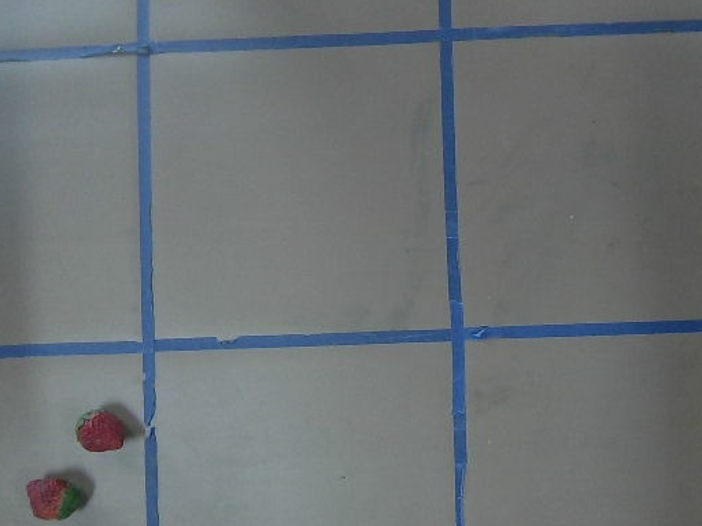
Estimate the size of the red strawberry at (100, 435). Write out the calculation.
Actual size ≈ 3.1 cm
Endpoints: (100, 410), (100, 451)
Size in pixels = 451 - 410 = 41 px
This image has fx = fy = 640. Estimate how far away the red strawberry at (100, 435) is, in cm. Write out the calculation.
Depth = focal length × actual size / size in pixels = 640 × 3.1 / 41 = 48.4 cm
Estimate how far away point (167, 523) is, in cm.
49.9
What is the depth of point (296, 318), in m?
0.50
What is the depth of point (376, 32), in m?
0.50
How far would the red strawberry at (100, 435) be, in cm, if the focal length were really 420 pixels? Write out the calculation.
Depth = focal length × actual size / size in pixels = 420 × 3.1 / 41 = 31.8 cm
